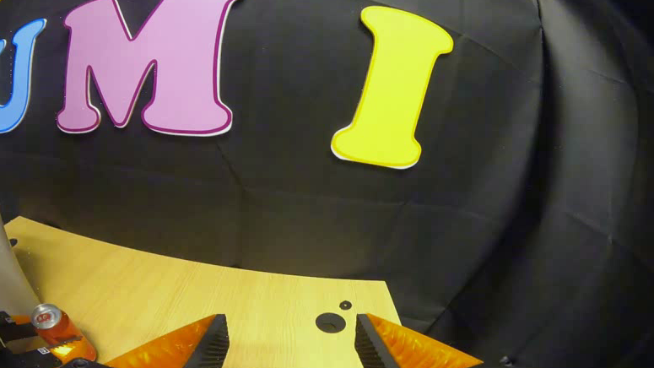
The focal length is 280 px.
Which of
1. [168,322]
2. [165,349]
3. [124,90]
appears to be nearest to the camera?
[165,349]

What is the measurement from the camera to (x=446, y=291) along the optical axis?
64.8cm

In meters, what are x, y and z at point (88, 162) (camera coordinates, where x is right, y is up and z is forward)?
(-0.465, 0.063, 0.375)

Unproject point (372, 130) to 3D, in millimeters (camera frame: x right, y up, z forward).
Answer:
(76, 99, 427)

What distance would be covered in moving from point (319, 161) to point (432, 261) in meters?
0.40

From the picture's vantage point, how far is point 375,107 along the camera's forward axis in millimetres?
409

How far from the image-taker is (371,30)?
1.147 ft

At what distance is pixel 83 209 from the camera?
428mm

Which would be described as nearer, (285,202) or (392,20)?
(392,20)

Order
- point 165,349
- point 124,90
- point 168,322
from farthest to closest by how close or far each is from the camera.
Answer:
point 168,322 > point 124,90 > point 165,349

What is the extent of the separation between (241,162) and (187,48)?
233mm

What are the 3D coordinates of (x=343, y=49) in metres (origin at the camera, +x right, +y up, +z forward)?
(0.033, 0.231, 0.361)

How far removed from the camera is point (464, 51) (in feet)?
1.25

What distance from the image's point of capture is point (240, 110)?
384 mm

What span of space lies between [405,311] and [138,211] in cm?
74.8

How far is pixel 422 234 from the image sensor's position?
0.55m

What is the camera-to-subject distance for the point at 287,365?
34.1 cm

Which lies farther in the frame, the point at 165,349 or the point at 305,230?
the point at 305,230

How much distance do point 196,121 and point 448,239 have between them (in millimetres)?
578

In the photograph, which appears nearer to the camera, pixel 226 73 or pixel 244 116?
pixel 226 73

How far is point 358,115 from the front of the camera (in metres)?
0.41

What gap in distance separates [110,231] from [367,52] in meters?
0.68

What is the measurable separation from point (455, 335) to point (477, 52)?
76.2cm
